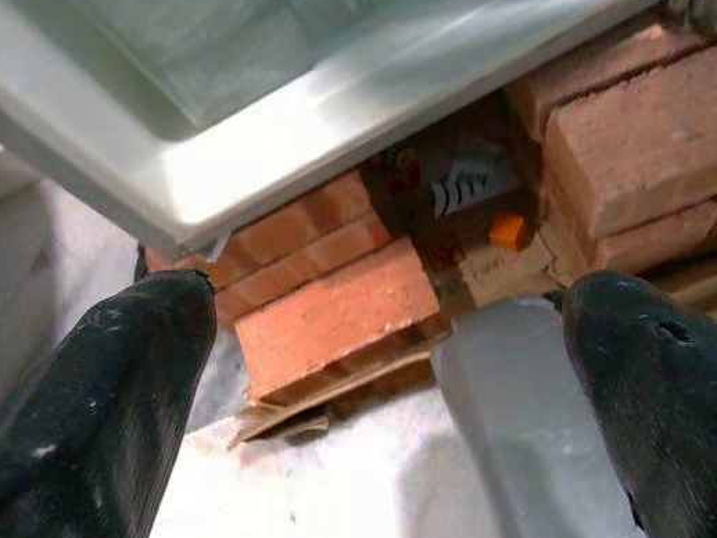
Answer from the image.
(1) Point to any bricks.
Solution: (339, 319)
